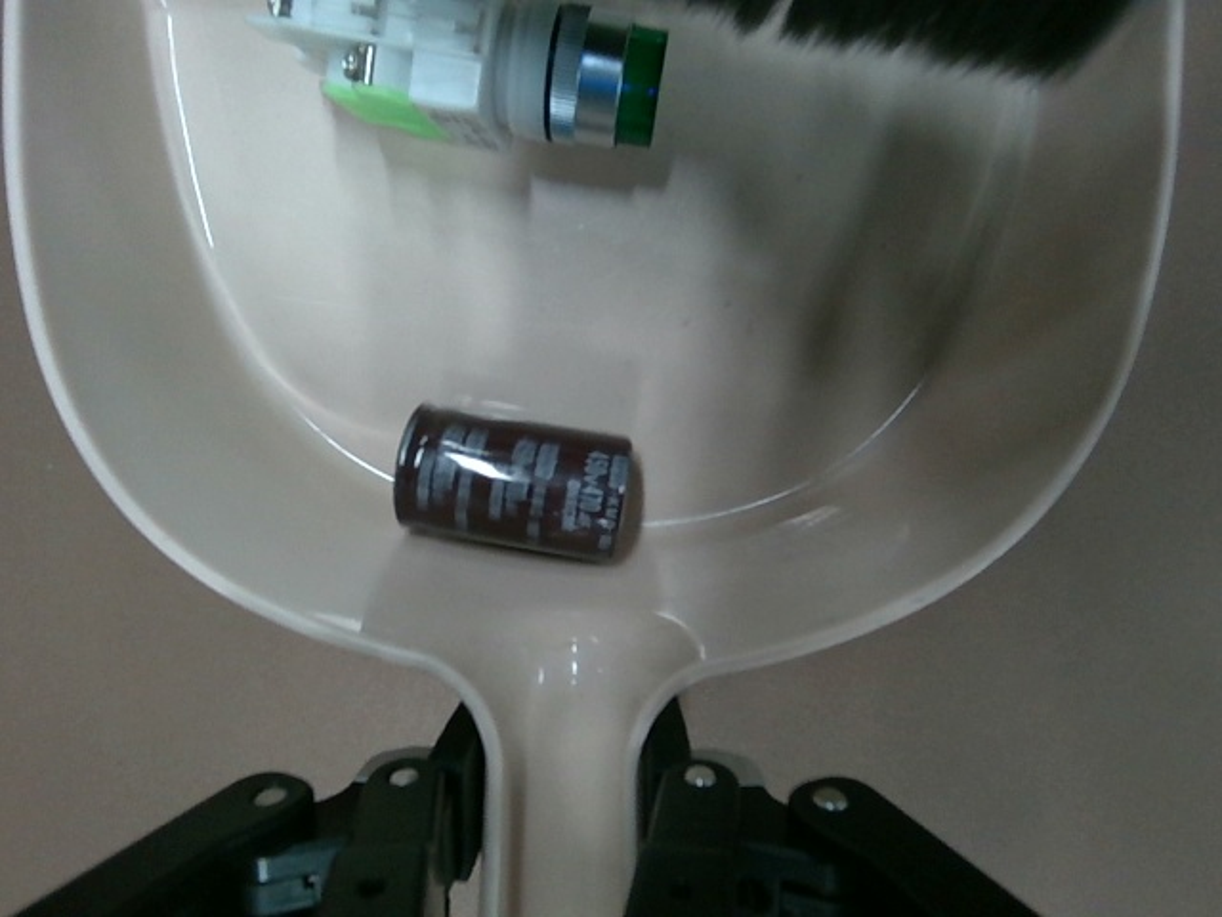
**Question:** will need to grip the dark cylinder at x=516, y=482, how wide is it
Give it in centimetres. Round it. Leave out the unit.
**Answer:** 3

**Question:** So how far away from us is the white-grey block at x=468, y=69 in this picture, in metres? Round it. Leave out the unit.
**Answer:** 0.16

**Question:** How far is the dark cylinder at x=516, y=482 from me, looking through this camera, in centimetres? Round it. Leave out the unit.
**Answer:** 17

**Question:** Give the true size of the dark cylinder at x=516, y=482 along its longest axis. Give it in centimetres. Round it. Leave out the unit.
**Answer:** 6

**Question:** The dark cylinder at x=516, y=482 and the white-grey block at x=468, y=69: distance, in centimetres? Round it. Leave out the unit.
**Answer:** 9

